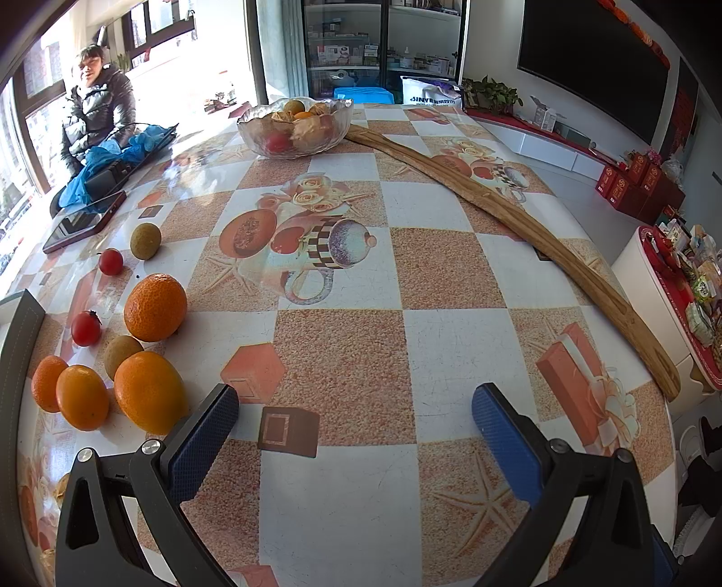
1. In the actual world, pixel x=391, y=124 is how far from pixel x=215, y=116? (in inches) Leave out the unit.
36.7
2. In the actual world, pixel x=310, y=261 is how far from pixel x=196, y=151? (in inches) Leave out the unit.
11.8
3. In the actual world, pixel x=536, y=169 is how far from pixel x=423, y=118? (in inches) Leave out the unit.
71.7
4. which of pixel x=488, y=272 and pixel x=536, y=169 does the camera see from farther away
pixel x=536, y=169
